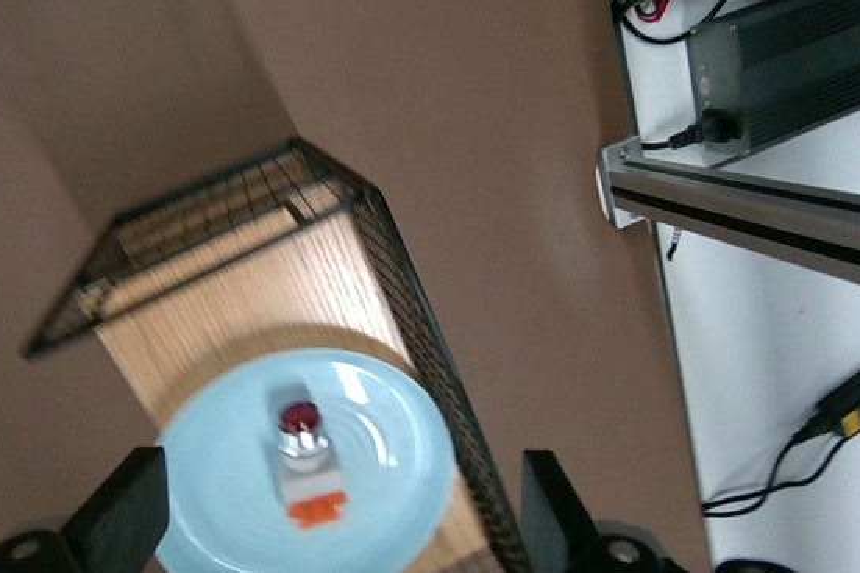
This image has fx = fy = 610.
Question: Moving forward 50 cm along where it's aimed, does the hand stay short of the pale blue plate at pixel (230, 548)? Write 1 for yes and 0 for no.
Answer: 0

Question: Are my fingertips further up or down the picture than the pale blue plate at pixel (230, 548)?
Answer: up

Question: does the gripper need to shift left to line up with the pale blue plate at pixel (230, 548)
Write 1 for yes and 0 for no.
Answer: 1

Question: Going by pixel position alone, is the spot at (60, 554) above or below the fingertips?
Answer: below

